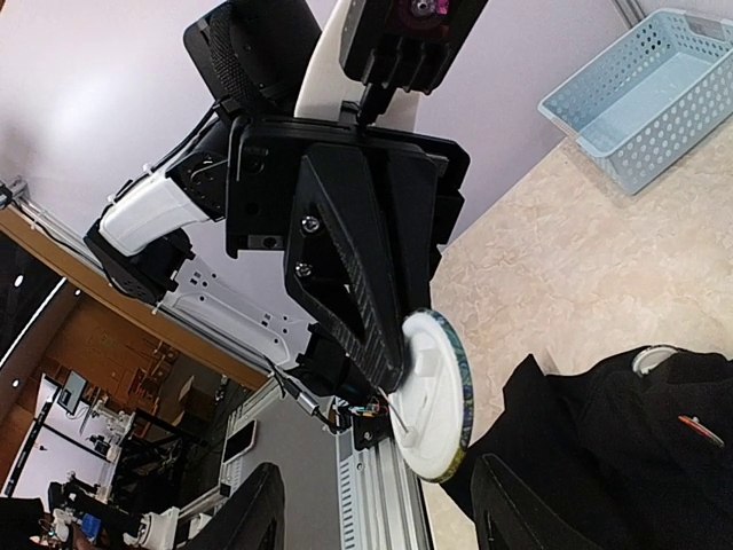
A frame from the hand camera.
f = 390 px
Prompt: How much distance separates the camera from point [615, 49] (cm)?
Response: Seen from the camera, point [615, 49] lies at a depth of 44.9cm.

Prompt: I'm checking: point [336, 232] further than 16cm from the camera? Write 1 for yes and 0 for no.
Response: 0

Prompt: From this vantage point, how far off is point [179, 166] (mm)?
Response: From the lens, point [179, 166] is about 240mm away.

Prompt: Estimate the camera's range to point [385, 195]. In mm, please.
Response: Looking through the camera, point [385, 195] is about 126mm away.

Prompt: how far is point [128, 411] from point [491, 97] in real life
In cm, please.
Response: Point [128, 411] lies at a distance from point [491, 97] of about 330.9cm.

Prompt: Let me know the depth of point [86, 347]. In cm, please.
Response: From where the picture was taken, point [86, 347] is about 399.0cm away.

